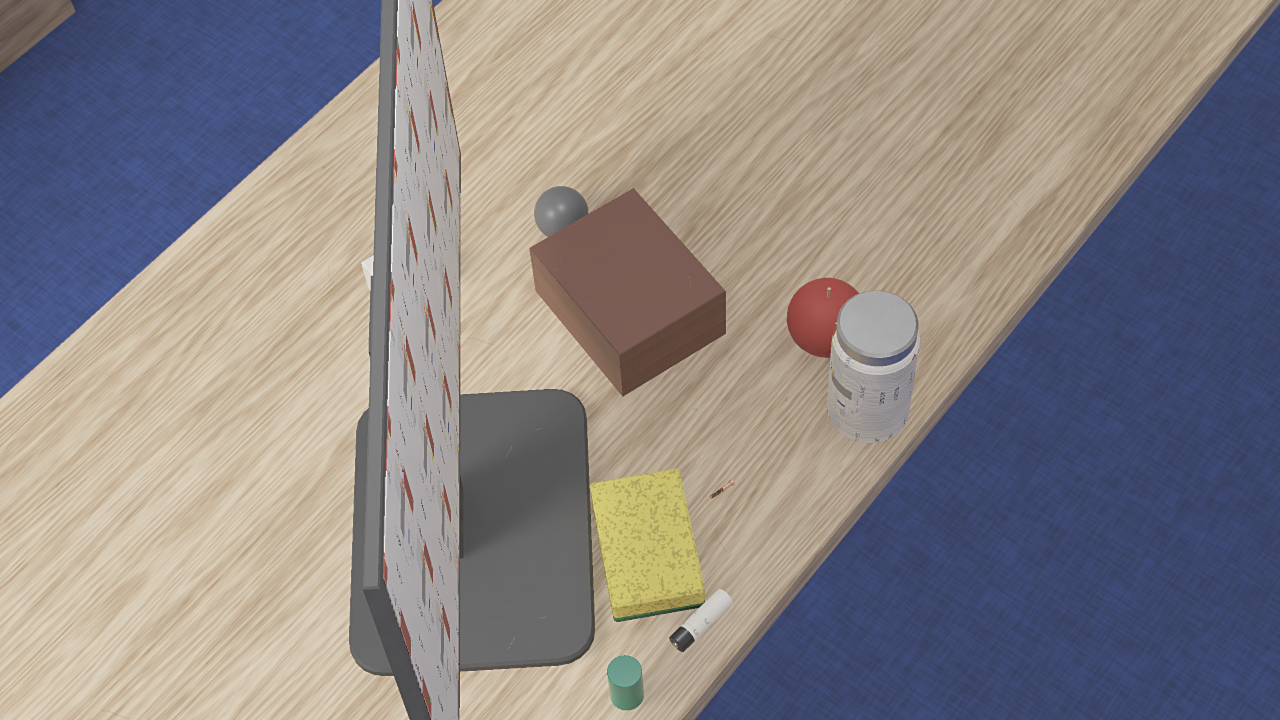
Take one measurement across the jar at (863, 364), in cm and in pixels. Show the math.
Physical size ≈ 5.9 cm
Opposite edges: (830, 360), (914, 372)
Size in the image = √((914 − 830)² + (372 − 360)²) = 85 px
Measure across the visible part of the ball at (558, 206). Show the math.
Physical size ≈ 4.0 cm
Opposite edges: (535, 220), (580, 194)
Size in the image = √((580 − 535)² + (220 − 194)²) = 52 px
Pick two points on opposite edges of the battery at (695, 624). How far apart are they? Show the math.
Physical size ≈ 5.2 cm
Opposite edges: (674, 646), (727, 594)
Size in the image = √((727 − 674)² + (646 − 594)²) = 74 px
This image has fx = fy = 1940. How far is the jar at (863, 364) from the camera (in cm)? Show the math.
Depth = focal length × physical size ÷ size in the image = 1940 × 5.9 ÷ 85 = 134.7 cm
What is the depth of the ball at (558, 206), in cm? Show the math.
Depth = focal length × physical size ÷ size in the image = 1940 × 4.0 ÷ 52 = 149.2 cm
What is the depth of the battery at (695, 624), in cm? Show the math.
Depth = focal length × physical size ÷ size in the image = 1940 × 5.2 ÷ 74 = 136.3 cm
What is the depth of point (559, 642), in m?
1.329
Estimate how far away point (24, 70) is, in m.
2.583
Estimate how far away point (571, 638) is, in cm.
133.1
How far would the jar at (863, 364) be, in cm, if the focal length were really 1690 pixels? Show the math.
Depth = focal length × physical size ÷ size in the image = 1690 × 5.9 ÷ 85 = 117.3 cm
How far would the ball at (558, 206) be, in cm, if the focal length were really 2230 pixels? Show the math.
Depth = focal length × physical size ÷ size in the image = 2230 × 4.0 ÷ 52 = 171.5 cm
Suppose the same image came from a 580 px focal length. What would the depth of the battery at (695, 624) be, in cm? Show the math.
Depth = focal length × physical size ÷ size in the image = 580 × 5.2 ÷ 74 = 40.8 cm
